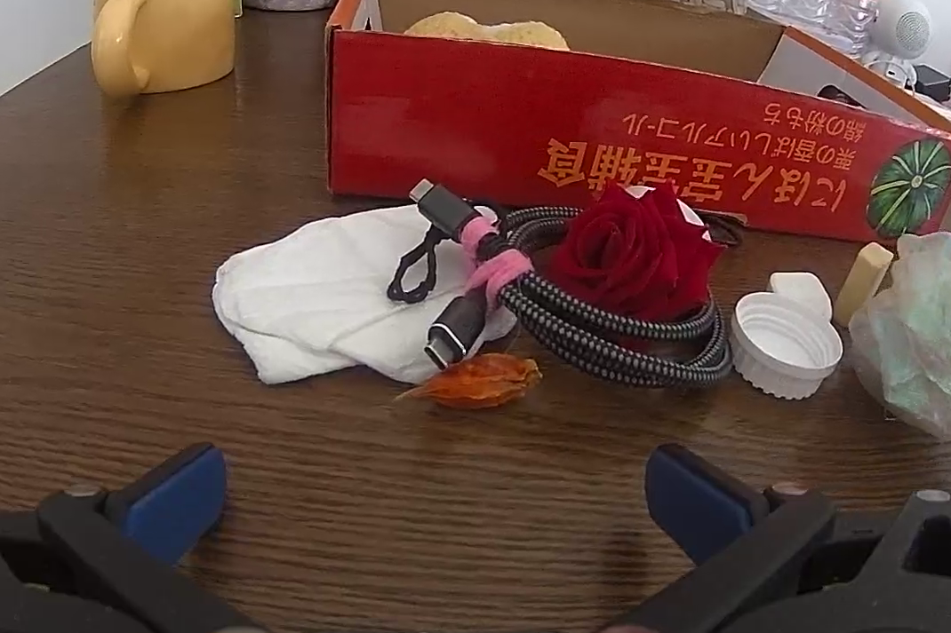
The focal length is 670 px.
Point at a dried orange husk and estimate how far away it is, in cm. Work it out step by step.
Location: (476, 379)
Endpoints: (429, 401), (537, 365)
Apparent span = √((537 - 429)² + (401 - 365)²) = 114 px
Actual span ≈ 3.2 cm
Distance = focal length × actual span / apparent span = 670 × 3.2 / 114 = 18.8 cm
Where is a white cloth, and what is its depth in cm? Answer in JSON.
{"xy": [318, 300], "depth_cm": 20.1}
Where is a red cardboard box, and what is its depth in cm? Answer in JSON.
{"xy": [617, 121], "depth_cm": 25.4}
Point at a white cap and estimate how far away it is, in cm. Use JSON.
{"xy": [786, 340], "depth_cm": 19.8}
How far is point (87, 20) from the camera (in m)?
0.696
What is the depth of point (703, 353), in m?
0.194
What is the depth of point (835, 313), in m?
0.237
